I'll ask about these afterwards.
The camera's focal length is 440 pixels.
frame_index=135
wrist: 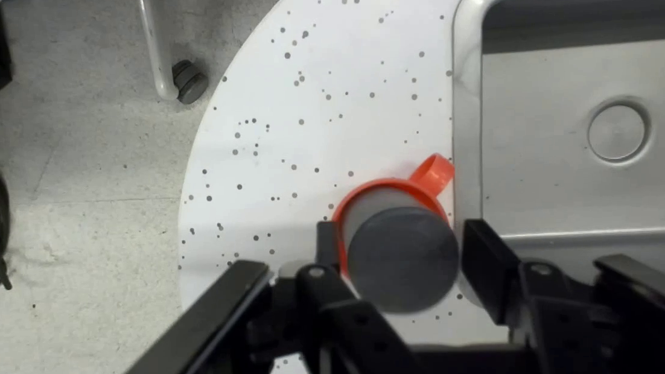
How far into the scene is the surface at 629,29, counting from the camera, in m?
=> Seen from the camera, the surface at 629,29 lies at a depth of 0.287 m.
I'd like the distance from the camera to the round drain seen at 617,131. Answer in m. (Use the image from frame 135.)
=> The estimated depth of the round drain seen at 617,131 from the camera is 0.297 m.
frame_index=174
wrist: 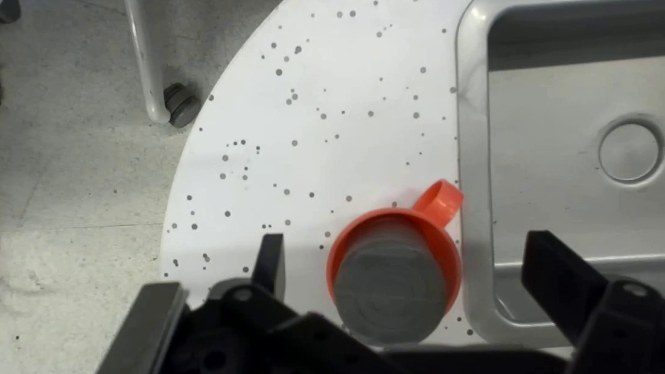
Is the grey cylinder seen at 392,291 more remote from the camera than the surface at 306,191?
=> No.
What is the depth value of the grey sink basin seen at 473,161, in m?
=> The grey sink basin seen at 473,161 has a depth from the camera of 0.217 m.
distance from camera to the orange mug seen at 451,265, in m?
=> In this image, the depth of the orange mug seen at 451,265 is roughly 0.180 m.
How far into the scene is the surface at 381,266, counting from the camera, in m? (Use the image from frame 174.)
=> The surface at 381,266 lies at roughly 0.158 m from the camera.
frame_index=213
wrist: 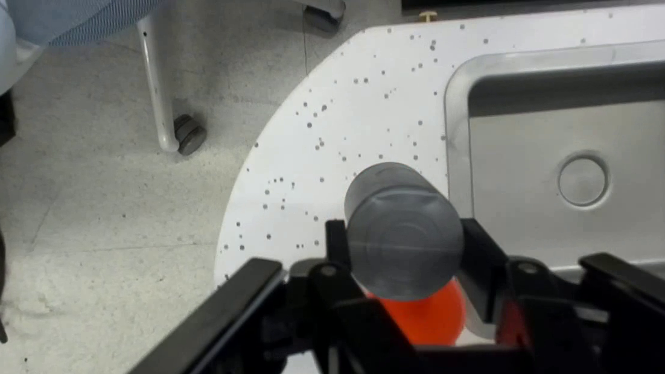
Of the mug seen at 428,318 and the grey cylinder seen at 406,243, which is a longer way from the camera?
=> Given the mug seen at 428,318 and the grey cylinder seen at 406,243, the farther one from the lens is the mug.
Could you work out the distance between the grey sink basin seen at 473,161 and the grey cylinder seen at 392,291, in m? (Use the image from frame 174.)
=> The Euclidean distance from the grey sink basin seen at 473,161 to the grey cylinder seen at 392,291 measures 0.091 m.
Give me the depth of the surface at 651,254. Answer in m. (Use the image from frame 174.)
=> The camera sees the surface at 651,254 at a depth of 0.285 m.
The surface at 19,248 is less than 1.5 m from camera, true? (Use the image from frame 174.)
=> Yes.
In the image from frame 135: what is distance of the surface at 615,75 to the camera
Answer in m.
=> Along the camera's viewing axis, the surface at 615,75 is 0.292 m out.
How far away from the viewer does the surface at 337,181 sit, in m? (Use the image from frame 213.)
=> The z-distance from the camera to the surface at 337,181 is 0.289 m.
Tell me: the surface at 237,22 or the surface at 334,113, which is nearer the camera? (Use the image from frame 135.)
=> From the camera's viewpoint, the closer of the surface at 237,22 and the surface at 334,113 is the surface at 334,113.
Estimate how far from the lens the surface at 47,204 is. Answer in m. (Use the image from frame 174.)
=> From the look of it, the surface at 47,204 is 0.815 m from the camera.
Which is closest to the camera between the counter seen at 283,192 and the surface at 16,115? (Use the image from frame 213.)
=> Of the counter seen at 283,192 and the surface at 16,115, nearest the camera position is the counter seen at 283,192.
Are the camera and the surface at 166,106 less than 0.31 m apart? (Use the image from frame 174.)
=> No.
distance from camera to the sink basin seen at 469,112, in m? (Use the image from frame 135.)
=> From the lens, the sink basin seen at 469,112 is about 0.234 m away.
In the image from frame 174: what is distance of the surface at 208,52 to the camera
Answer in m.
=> Measured from the camera, the surface at 208,52 is 0.773 m away.
